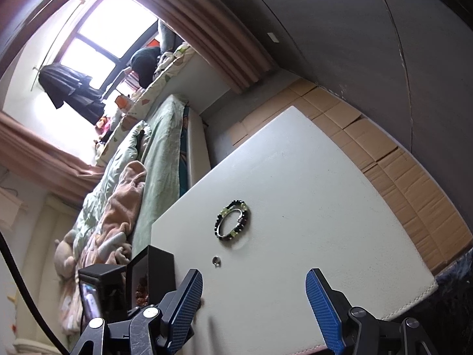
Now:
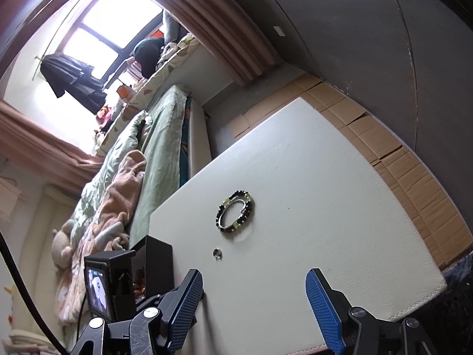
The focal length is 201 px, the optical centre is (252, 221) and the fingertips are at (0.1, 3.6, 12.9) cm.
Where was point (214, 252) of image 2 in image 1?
[214, 260]
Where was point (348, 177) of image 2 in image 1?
[341, 183]
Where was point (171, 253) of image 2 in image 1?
[172, 261]
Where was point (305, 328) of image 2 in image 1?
[305, 329]
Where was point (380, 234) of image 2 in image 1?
[372, 238]
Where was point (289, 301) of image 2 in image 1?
[288, 304]
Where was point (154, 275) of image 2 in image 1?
[156, 284]
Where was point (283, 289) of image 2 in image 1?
[282, 292]
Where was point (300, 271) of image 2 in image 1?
[298, 274]
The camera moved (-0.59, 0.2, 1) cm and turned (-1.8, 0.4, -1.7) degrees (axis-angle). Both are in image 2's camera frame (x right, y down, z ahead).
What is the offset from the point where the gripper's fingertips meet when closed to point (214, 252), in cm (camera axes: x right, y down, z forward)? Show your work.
Match in image 1: (214, 260)
Lens distortion: small
With the camera's turn undone = (214, 260) rotated by (1.8, -0.4, 1.7) degrees = (212, 252)
Parallax in x = 212 - 214 = -2 px, too small to triangulate
Depth by eye ≈ 28.6 cm
Right of the camera = (x - centre x) · depth / focal length = (214 - 252) · 28.6 / 201 = -5.4 cm
Down from the camera = (y - centre y) · depth / focal length = (252 - 221) · 28.6 / 201 = 4.4 cm
Offset = (right, down, depth) - fingertips = (-5.4, 4.4, 28.6) - (0.1, 3.6, 12.9) = (-5.5, 0.8, 15.7) cm
Is that point where the fingertips would close? no
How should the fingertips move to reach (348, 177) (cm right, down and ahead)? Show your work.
Match in image 1: (341, 183)
Lens distortion: too large to triangulate
Depth by eye ≈ 20.4 cm
Right of the camera ≈ 10.8 cm
Down from the camera ≈ -4.9 cm
Offset = (right, down, depth) - fingertips = (10.8, -4.9, 20.4) - (0.1, 3.6, 12.9) = (10.7, -8.5, 7.5) cm
Is that point where the fingertips would close? no
